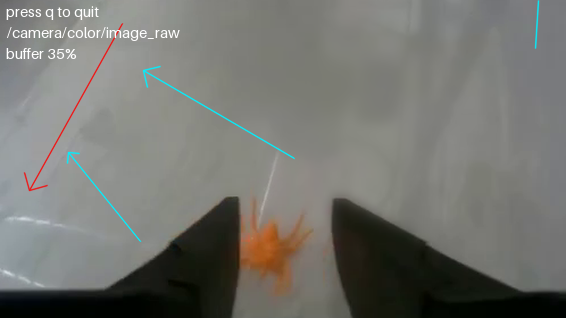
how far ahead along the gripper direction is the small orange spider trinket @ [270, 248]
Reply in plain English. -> Estimated 1.5 cm.
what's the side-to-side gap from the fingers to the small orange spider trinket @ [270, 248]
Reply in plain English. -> Something like 0.4 cm to the left.
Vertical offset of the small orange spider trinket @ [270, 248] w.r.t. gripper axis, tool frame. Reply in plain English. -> Go 2.3 cm down.
